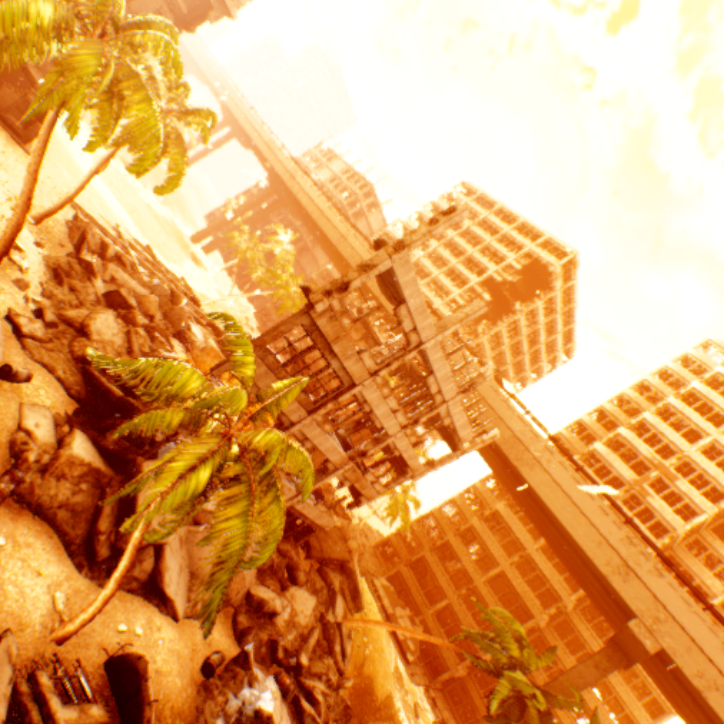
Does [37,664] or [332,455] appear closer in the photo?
[37,664]

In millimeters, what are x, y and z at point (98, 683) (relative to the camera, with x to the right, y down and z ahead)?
(-6771, 8164, 11604)

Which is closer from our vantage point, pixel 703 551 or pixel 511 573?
pixel 511 573

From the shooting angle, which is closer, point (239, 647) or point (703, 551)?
point (239, 647)

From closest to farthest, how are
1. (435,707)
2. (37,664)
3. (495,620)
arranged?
(37,664) → (495,620) → (435,707)

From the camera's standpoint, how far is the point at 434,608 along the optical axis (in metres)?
46.6

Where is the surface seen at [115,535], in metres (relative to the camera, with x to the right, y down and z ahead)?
(-7.56, 5.27, 13.69)

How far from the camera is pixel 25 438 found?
1324 centimetres

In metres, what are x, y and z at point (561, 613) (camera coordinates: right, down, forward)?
(19.27, 24.38, 47.73)

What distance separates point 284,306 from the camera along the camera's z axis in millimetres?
55353

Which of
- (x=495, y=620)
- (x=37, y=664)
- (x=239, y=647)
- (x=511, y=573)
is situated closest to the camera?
(x=37, y=664)

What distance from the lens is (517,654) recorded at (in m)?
24.5

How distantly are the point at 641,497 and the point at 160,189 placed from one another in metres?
49.2

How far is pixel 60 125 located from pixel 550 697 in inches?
2257

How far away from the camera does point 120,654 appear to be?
1201 centimetres

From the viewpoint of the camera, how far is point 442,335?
19108 millimetres

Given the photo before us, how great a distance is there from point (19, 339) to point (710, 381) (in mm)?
59583

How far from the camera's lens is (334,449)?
21449 mm

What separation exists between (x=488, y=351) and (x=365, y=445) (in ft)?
159

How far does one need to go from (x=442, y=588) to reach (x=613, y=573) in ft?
72.1

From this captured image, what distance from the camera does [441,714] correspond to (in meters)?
42.2

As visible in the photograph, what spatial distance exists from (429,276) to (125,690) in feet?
201

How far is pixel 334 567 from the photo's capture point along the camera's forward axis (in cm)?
3085
